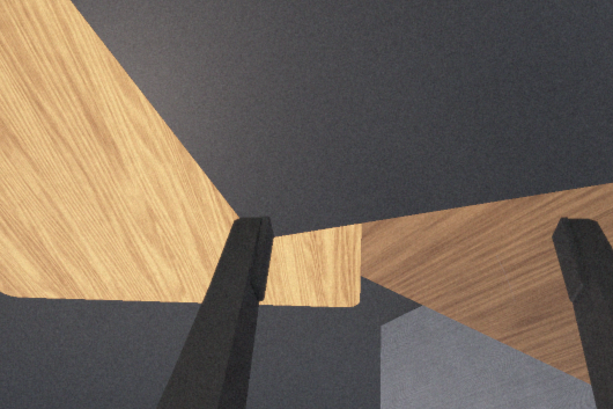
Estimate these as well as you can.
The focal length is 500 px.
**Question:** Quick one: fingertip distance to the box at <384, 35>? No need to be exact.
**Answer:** 84 mm

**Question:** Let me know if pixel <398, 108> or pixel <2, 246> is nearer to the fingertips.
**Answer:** pixel <398, 108>

